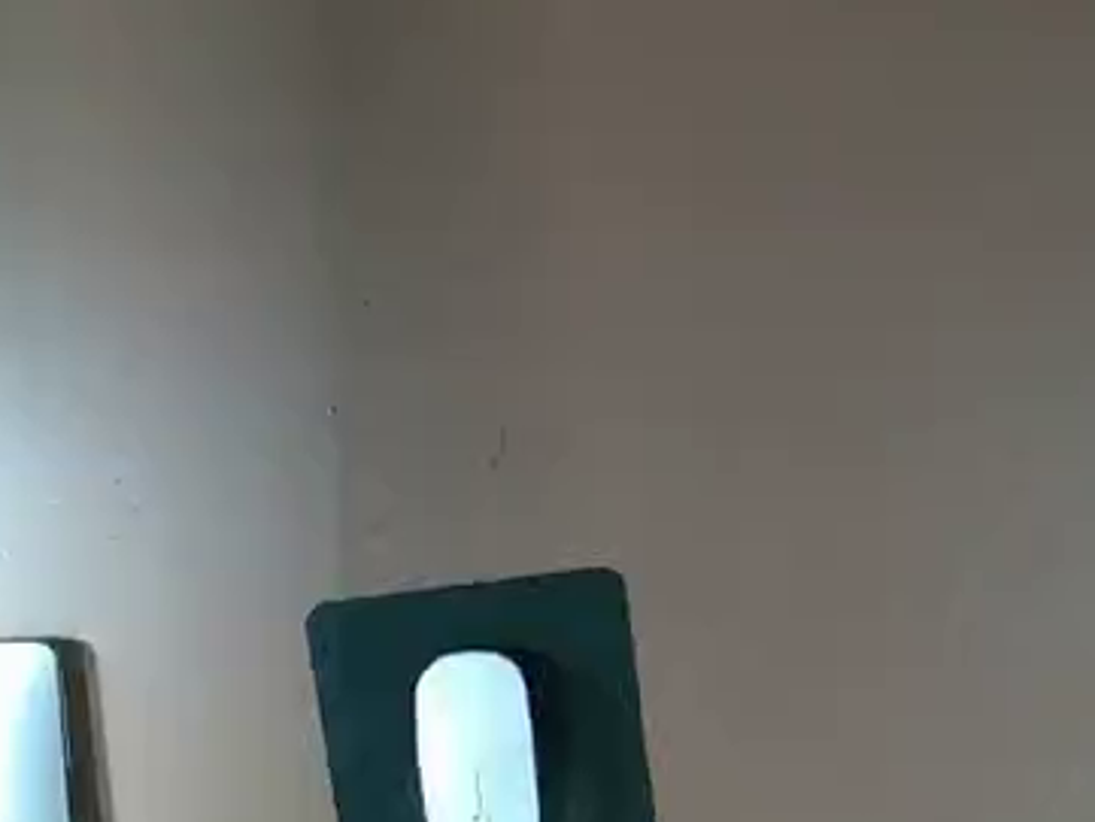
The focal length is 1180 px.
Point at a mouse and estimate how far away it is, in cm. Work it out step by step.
Position in the image: (477, 756)
Edges: (416, 764), (534, 753)
Apparent size = sqrt((534 - 416)^2 + (764 - 753)^2) = 119 px
Physical size ≈ 6.1 cm
Distance = focal length * physical size / apparent size = 1180 * 6.1 / 119 = 60.5 cm
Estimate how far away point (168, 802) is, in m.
0.61
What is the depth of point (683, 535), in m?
0.60
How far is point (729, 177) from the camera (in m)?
0.58
